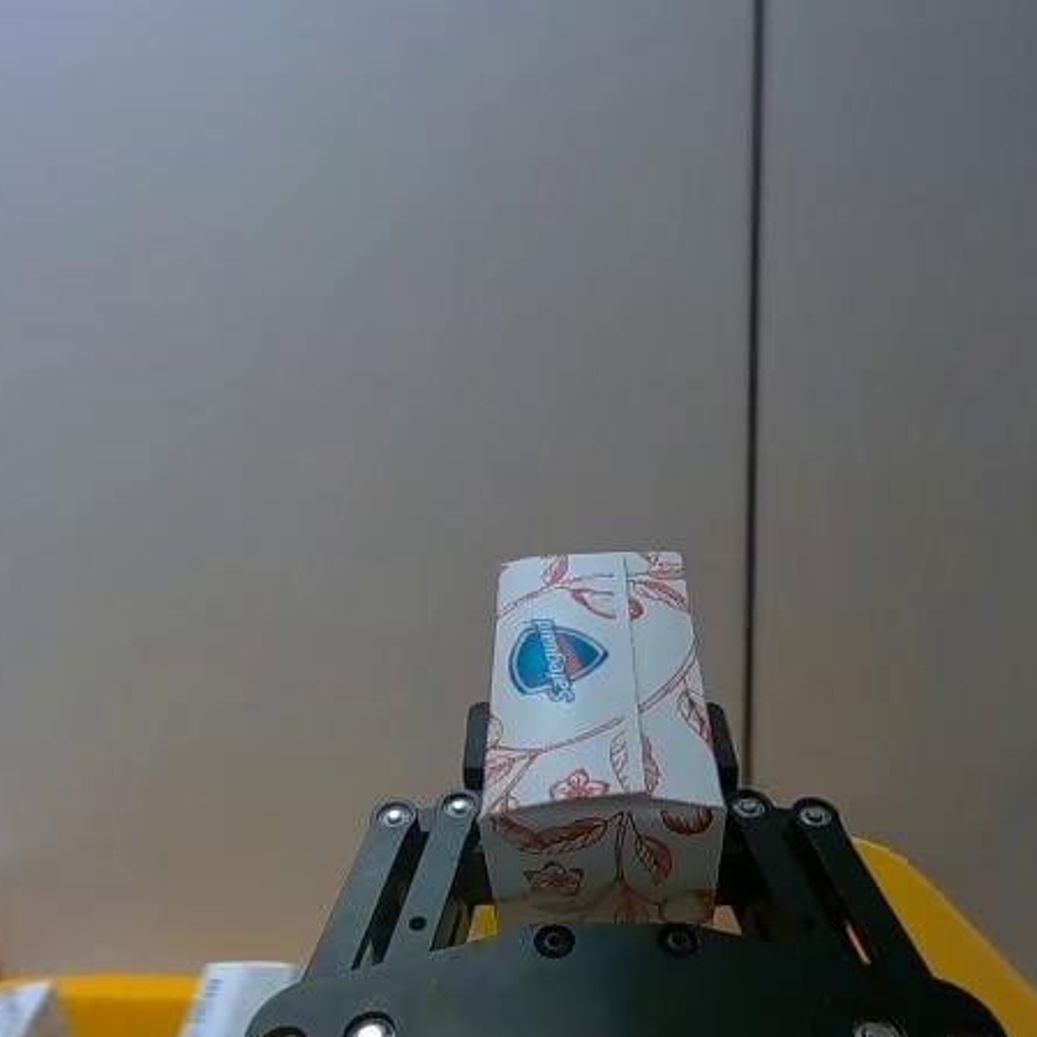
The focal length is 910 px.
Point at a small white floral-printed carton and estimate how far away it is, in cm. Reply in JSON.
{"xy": [601, 797], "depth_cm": 13.6}
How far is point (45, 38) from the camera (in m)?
0.390
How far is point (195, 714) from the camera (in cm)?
45.1
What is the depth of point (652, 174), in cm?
38.4
